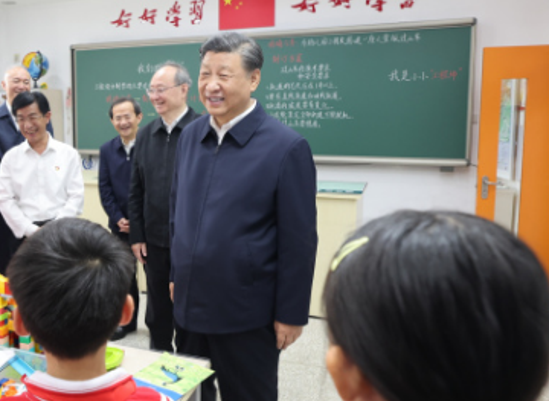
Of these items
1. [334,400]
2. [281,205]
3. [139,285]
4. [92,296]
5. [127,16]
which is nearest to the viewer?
[92,296]

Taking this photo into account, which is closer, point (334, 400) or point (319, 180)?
point (334, 400)

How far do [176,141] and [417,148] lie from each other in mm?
2512

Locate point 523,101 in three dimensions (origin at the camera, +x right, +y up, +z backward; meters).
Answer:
(1.63, 0.65, -4.13)

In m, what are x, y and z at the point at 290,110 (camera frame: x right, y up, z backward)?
(0.12, 0.74, -4.85)

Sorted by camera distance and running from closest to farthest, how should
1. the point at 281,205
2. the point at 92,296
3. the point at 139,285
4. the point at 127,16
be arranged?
1. the point at 92,296
2. the point at 281,205
3. the point at 139,285
4. the point at 127,16

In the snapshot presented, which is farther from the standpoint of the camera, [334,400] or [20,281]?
[334,400]

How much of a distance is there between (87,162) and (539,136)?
3.78 m

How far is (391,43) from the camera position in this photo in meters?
4.54

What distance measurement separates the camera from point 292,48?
4742 mm

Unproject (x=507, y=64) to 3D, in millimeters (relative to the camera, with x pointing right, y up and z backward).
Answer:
(1505, 891, -4086)

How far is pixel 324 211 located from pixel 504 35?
1.90 metres

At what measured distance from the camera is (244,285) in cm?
165

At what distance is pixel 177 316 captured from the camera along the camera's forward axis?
1743 millimetres

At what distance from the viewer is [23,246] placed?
3.06 ft

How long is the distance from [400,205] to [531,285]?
4191 millimetres

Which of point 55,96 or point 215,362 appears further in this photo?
point 55,96

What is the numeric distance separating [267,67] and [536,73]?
75.5 inches

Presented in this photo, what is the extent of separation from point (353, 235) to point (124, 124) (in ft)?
8.58

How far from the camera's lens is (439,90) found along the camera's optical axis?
4.49 meters

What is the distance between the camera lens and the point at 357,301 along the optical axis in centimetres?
55

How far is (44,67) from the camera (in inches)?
209

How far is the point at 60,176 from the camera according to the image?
2862 mm
